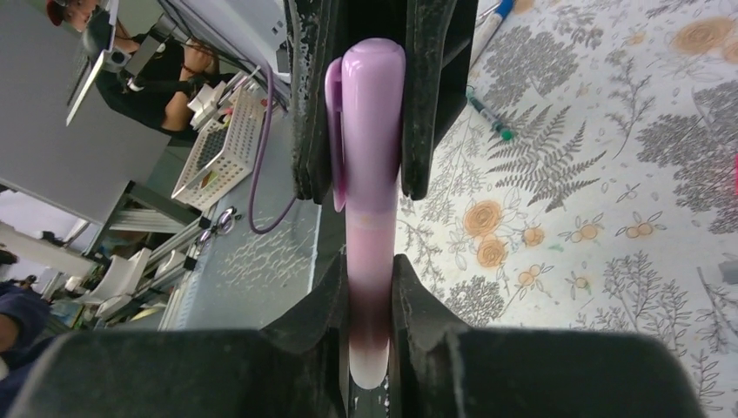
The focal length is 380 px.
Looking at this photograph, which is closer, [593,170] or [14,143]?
[593,170]

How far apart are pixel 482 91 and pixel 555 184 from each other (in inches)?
7.22

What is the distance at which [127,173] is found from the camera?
209.3 centimetres

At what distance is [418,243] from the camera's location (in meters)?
0.411

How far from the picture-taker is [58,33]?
1.851 m

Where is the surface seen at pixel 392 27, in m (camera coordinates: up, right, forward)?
(0.066, 0.007, 0.134)

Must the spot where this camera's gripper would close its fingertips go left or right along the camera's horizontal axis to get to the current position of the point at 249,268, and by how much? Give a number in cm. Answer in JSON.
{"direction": "left", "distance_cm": 20.4}

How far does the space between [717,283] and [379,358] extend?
234 millimetres

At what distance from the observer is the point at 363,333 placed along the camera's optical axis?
122 millimetres

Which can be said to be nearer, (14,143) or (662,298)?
(662,298)

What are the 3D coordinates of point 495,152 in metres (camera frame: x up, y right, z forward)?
(0.065, 0.132, 0.403)

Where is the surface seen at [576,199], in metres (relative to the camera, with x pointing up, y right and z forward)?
(0.011, 0.173, 0.317)

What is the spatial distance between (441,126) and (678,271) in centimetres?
22.0

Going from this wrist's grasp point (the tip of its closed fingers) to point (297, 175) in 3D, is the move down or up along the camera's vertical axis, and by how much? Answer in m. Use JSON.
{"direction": "up", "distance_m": 0.027}

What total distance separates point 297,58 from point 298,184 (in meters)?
0.032

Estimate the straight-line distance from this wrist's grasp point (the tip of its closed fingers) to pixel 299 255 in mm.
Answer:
413

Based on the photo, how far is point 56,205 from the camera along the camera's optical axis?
1798 mm

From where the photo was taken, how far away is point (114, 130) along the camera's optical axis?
204.6 centimetres

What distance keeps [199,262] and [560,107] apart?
2.360 feet

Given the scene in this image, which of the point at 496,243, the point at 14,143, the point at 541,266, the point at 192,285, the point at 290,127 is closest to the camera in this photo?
the point at 541,266

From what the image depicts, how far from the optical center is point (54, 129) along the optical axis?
180.6 cm

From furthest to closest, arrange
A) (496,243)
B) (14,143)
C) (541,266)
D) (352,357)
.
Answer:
(14,143)
(496,243)
(541,266)
(352,357)

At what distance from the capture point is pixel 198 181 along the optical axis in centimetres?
84.9

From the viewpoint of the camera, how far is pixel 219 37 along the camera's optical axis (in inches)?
31.40

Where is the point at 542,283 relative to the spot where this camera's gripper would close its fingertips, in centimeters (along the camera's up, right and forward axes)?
(-3.8, 13.7, 15.0)

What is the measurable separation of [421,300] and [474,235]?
0.287 m

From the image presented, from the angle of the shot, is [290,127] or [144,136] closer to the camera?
[290,127]
